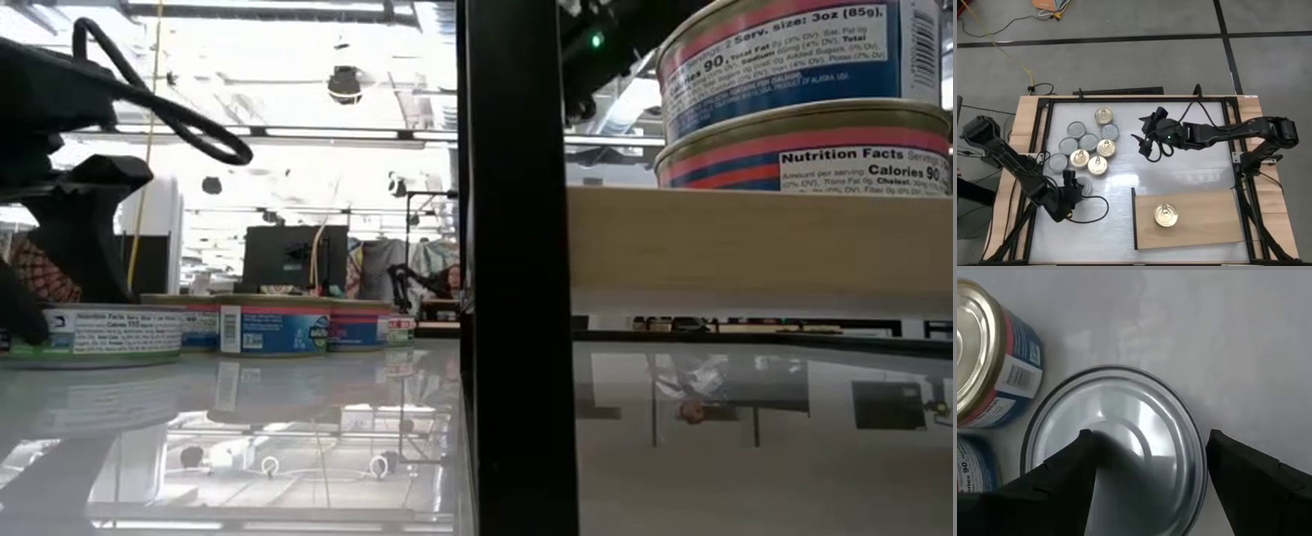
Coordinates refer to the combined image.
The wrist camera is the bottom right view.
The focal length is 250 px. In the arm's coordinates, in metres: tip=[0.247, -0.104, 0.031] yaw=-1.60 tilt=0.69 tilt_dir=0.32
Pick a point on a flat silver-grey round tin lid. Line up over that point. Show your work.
Flat silver-grey round tin lid: at (1114, 440)
Going straight down, the gripper lands at: (1151, 444)
Error right in the picture ≈ -0.015 m
Error up in the picture ≈ 0.002 m
Picture right, in the arm's axes = (cos(yaw), sin(yaw)) = (cos(-1.60), sin(-1.60)) = (-0.029, -1.000)
Picture up, in the arm's axes = (-sin(yaw), cos(yaw)) = (1.000, -0.029)
Move = error right × picture right + error up × picture up = -0.015 × (-0.029, -1.000) + 0.002 × (1.000, -0.029) = (0.002, 0.015) m
Target = tip + move = (0.247, -0.104) + (0.002, 0.015) = (0.249, -0.089) m
Distance to move = √(0.002² + 0.015²) = 0.015 m
Lined up before the move (within 0.02 m)? 0.015 < 0.02, so yes
